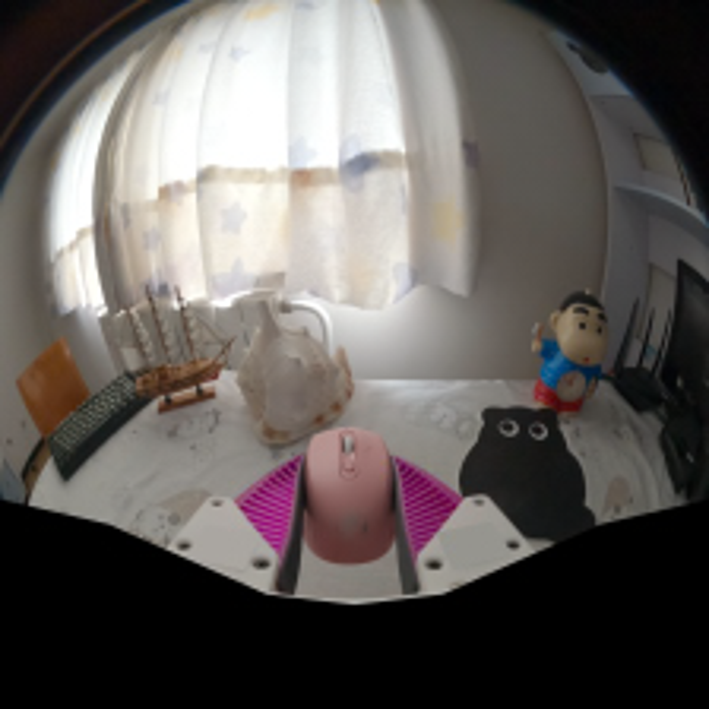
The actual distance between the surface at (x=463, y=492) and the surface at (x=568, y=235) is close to 27.6 inches.
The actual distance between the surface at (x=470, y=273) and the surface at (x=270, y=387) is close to 18.7 inches.
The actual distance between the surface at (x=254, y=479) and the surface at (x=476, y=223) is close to 24.7 inches.
